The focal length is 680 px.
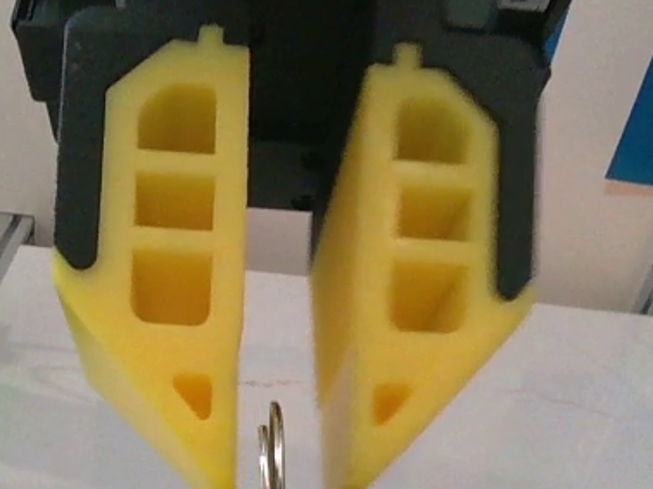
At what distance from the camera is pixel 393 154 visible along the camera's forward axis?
0.099 metres

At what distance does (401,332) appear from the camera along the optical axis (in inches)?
3.66

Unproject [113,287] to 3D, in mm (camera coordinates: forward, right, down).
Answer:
(87, -28, 6)

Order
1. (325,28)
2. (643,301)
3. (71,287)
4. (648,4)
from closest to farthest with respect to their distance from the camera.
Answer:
(71,287)
(325,28)
(648,4)
(643,301)

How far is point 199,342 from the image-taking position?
0.087 metres

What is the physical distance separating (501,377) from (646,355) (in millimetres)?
198

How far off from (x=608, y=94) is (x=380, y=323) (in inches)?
28.56

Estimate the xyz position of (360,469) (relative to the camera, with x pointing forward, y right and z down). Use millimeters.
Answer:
(89, 4, 30)

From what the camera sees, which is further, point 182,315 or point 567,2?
point 567,2

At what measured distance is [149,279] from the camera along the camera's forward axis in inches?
3.66

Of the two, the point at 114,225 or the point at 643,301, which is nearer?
the point at 114,225

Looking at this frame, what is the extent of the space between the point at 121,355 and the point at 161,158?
0.027 meters

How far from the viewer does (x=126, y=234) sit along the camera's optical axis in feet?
0.292

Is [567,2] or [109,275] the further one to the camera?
[567,2]

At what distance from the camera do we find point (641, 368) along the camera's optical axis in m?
0.639

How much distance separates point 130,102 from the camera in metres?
0.094

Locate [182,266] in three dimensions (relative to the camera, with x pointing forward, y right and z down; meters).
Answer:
(0.092, -0.020, 0.003)

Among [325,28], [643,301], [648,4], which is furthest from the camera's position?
[643,301]

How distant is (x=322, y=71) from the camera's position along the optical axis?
5.12 inches

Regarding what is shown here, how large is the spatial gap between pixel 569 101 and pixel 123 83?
0.706m

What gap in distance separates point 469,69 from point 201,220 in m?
0.046

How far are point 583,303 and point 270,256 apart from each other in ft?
1.273

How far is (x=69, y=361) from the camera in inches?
17.37
